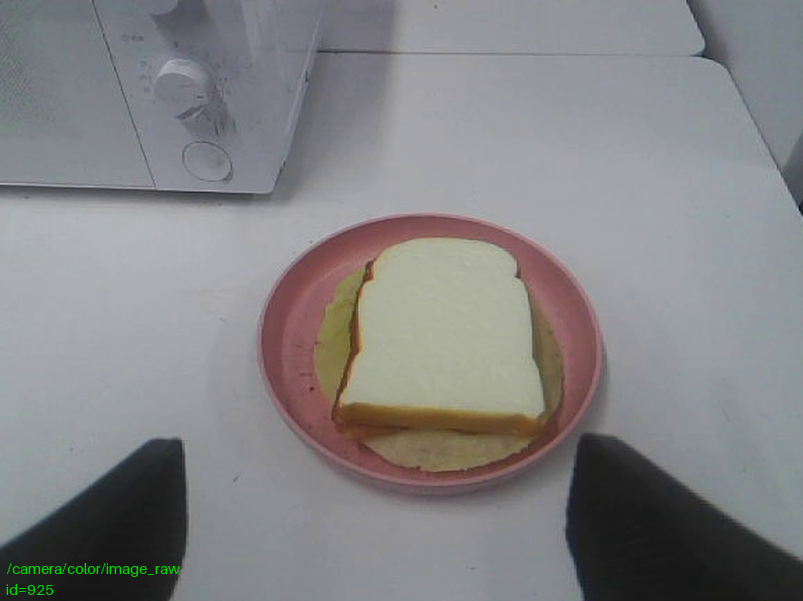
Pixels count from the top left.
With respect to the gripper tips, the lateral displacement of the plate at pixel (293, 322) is 0.049 m left.
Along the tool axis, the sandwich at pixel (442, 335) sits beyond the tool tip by 0.263 m.
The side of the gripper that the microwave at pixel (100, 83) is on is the left.
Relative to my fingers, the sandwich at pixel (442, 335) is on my right.
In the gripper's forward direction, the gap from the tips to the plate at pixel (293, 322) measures 0.323 m.
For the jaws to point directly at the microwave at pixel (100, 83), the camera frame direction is up.
